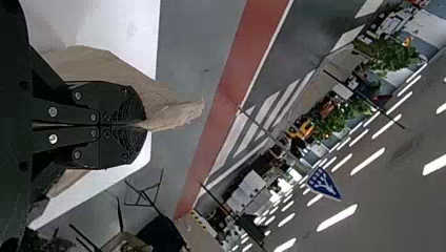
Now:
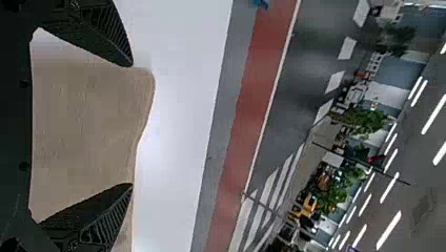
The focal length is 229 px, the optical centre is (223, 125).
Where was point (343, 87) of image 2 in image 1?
[381, 12]
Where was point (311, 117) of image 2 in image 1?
[330, 42]
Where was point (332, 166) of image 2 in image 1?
[341, 97]
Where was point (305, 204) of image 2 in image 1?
[302, 127]
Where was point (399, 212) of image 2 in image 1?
[382, 149]
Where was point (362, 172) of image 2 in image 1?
[368, 108]
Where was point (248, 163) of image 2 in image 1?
[248, 80]
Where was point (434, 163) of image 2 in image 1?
[438, 111]
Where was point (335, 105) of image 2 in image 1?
[363, 33]
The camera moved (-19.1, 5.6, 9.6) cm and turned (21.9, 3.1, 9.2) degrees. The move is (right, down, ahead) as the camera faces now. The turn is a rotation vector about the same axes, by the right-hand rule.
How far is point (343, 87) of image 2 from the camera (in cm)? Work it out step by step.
Same point in image 1: (381, 12)
Lens distortion: small
Corrected for the turn = (381, 12) rotated by (-21.9, -3.1, -9.2) degrees = (336, 90)
Disparity in x = 336 - 343 = -7 px, too small to triangulate
Estimated depth ≈ 850.3 cm
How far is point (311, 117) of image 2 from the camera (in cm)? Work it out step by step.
Same point in image 1: (330, 42)
Lens distortion: small
Corrected for the turn = (330, 42) rotated by (-21.9, -3.1, -9.2) degrees = (302, 120)
Disparity in x = 302 - 311 = -9 px, too small to triangulate
Estimated depth ≈ 581.7 cm
